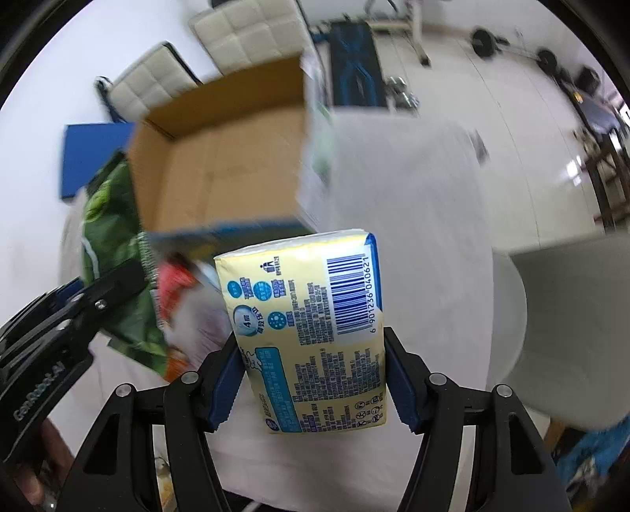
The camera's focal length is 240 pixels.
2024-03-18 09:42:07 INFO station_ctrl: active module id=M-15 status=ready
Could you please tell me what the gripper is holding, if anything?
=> A pale yellow packet
Tell me how far into the scene the spot at pixel column 275, row 264 sits, measured from the camera.
=> 8.7 centimetres
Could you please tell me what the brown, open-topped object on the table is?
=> It is an empty cardboard box.
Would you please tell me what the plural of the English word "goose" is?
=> Geese
I'd like to know how much farther the spot at pixel column 236, row 205 is than the yellow tissue pack at column 310, row 327 from where the camera is.
=> 24.1 centimetres
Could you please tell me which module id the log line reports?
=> The log line reports module id M-15.
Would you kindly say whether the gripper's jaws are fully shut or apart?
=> Apart, around an item
